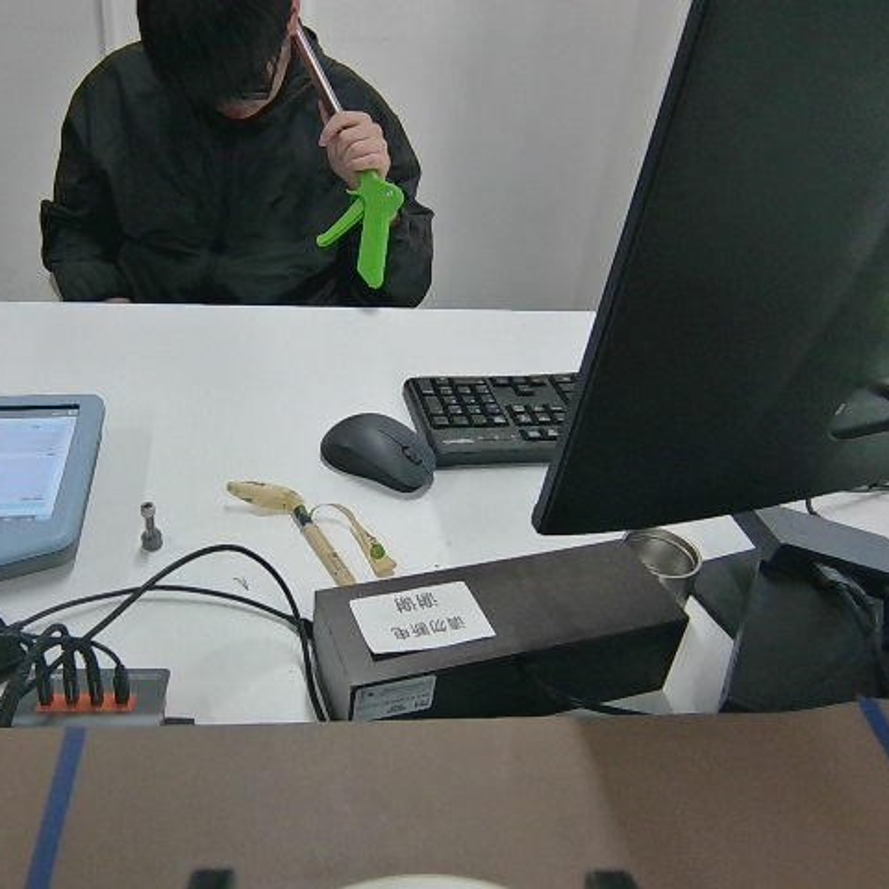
1. Once the picture is given a quarter turn to the right, is the mouse positioned lower or higher than the monitor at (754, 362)?
higher
2. If the monitor were slid straight up to the top edge of the photo, would it still be in the left half?
no
3. Would a depth camera at this viewpoint give the mouse a greater depth reading than the monitor?
yes
4. If this were one lens of a stereo pair, which would show the smaller disparity between left and right images: the monitor or the mouse?
the mouse
